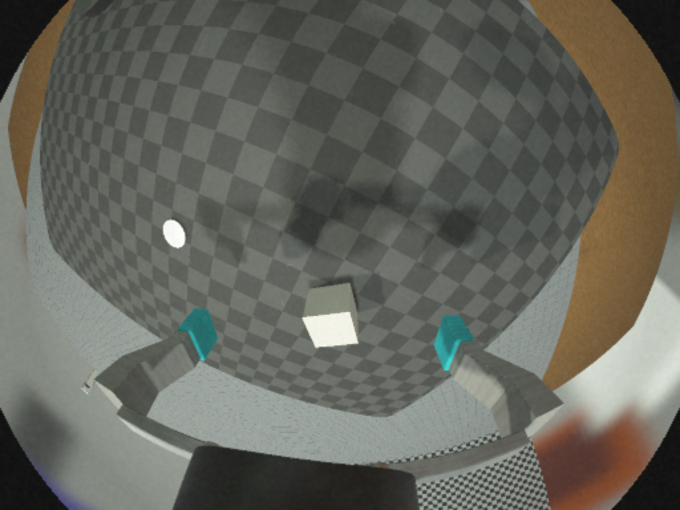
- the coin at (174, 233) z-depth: 0.135 m
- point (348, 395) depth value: 0.225 m
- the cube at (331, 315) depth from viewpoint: 0.127 m
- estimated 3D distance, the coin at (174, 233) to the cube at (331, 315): 0.123 m
